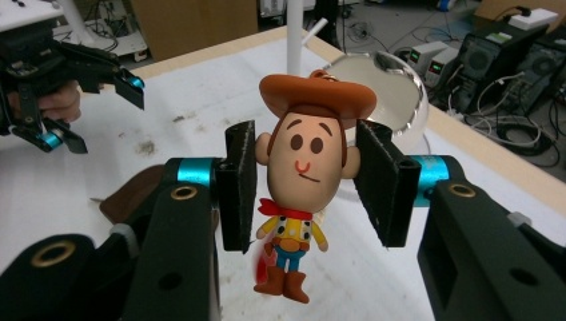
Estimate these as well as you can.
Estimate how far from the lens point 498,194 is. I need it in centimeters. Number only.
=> 32
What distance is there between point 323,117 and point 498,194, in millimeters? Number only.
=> 322
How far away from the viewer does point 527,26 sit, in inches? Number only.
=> 51
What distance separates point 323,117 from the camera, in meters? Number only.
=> 0.09
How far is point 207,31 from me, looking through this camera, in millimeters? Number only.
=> 1896
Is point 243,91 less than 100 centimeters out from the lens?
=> yes
